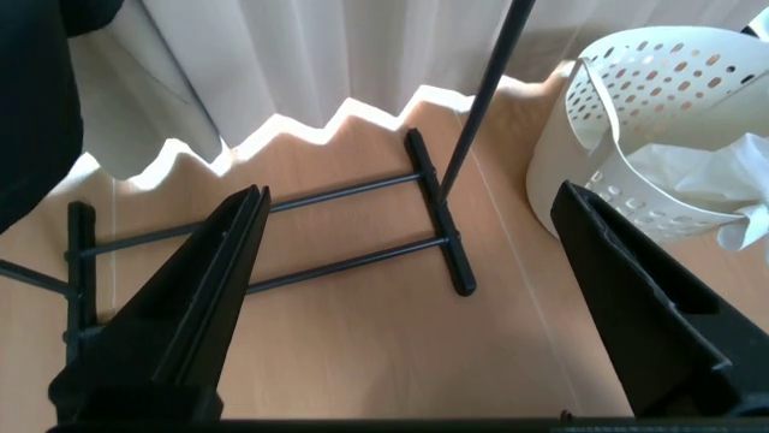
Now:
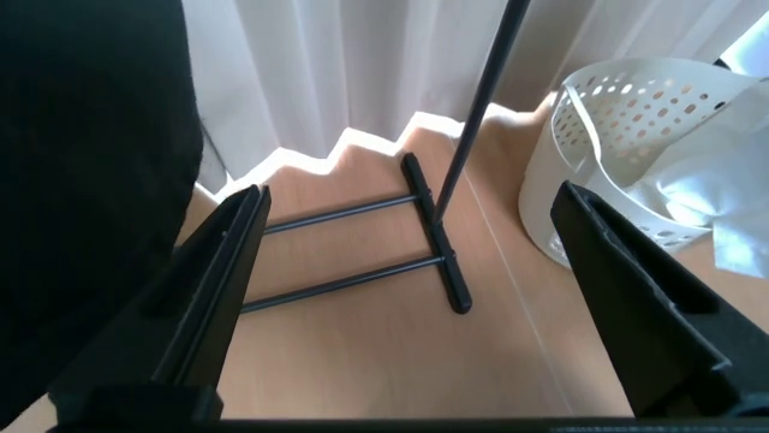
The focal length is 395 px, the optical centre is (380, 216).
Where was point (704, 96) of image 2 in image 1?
[731, 69]
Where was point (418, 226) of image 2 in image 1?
[422, 206]
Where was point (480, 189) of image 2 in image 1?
[486, 166]
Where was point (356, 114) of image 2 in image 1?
[356, 86]
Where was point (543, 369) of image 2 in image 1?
[548, 353]
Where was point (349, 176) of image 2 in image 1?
[349, 148]
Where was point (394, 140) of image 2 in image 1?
[397, 114]
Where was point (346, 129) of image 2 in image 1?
[346, 99]
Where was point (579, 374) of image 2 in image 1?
[584, 358]
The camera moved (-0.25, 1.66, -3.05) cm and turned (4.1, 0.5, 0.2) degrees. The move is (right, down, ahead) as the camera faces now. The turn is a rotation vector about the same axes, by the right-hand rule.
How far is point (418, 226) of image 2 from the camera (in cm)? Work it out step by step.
In image 1: (422, 206)
Lens distortion: small
Corrected for the turn = (422, 206) rotated by (-4.1, -0.5, -0.2) degrees = (419, 234)
Parallax in y = 234 - 226 = 8 px, too small to triangulate
Depth by eye ≈ 96.2 cm
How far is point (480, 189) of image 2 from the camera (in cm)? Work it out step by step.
In image 1: (486, 166)
Lens distortion: small
Corrected for the turn = (486, 166) rotated by (-4.1, -0.5, -0.2) degrees = (482, 194)
Parallax in y = 194 - 189 = 5 px, too small to triangulate
Depth by eye ≈ 102.7 cm
